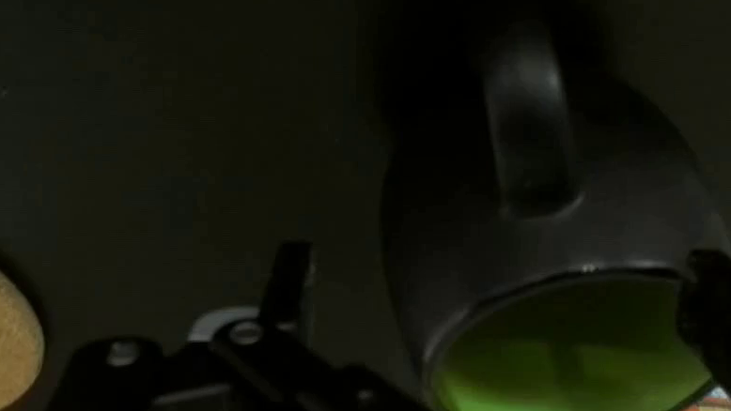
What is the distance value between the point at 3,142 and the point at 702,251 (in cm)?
23.8

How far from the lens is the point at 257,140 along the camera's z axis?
263 mm

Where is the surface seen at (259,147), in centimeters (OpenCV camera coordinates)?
(-4.1, -2.2, 26.6)

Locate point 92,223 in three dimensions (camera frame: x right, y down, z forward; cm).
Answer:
(-11.5, 0.8, 29.1)

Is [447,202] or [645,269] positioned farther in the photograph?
[447,202]

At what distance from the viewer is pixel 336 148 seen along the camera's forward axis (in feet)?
0.88

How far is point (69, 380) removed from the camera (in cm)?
10.2

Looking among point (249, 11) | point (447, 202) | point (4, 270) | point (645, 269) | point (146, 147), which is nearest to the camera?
point (645, 269)

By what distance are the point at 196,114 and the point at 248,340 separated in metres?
0.15

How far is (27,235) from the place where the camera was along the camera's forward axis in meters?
0.29

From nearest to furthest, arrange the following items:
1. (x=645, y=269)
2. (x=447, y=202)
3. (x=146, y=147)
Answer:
(x=645, y=269), (x=447, y=202), (x=146, y=147)

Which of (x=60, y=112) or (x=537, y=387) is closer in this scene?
(x=537, y=387)

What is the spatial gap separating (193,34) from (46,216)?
0.11 m

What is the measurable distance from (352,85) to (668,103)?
0.12 m

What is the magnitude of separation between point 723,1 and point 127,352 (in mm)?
219

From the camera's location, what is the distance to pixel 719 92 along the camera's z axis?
25.7 cm

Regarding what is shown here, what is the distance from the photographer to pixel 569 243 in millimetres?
167

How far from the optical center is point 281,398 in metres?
0.10

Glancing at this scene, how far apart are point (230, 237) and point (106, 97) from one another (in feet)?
0.28

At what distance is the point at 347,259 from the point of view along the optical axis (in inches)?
12.44

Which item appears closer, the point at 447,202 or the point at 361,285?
the point at 447,202

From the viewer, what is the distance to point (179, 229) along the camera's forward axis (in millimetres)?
296

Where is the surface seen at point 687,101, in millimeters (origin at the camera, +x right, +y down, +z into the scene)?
(121, -39, 260)
